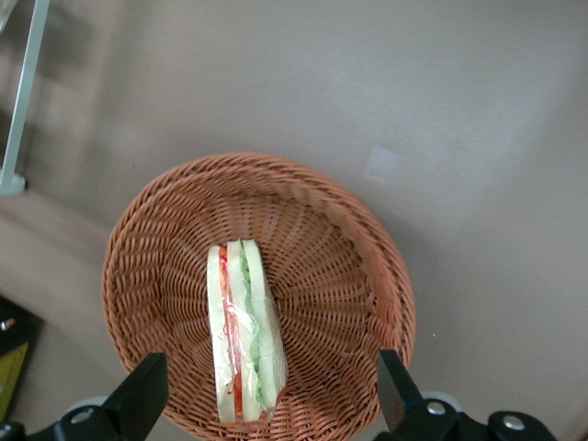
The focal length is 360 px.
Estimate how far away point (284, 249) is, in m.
0.352
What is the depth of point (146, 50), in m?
0.350
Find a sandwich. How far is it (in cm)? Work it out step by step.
Pixel: (243, 331)
Edge pixels: (238, 240), (255, 421)
Size in pixels = sqrt((255 - 238)^2 + (421 - 240)^2) = 182 px
Physical size: about 15.2 cm
Depth = focal length * physical size / size in pixels = 360 * 15.2 / 182 = 30.1 cm
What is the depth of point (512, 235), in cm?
32.6
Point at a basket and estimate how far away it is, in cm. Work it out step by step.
Pixel: (368, 276)
Edge pixels: (103, 296), (412, 296)
Size in pixels = 412 - 103 = 309 px
Physical size: about 28.9 cm
Depth = focal length * physical size / size in pixels = 360 * 28.9 / 309 = 33.7 cm
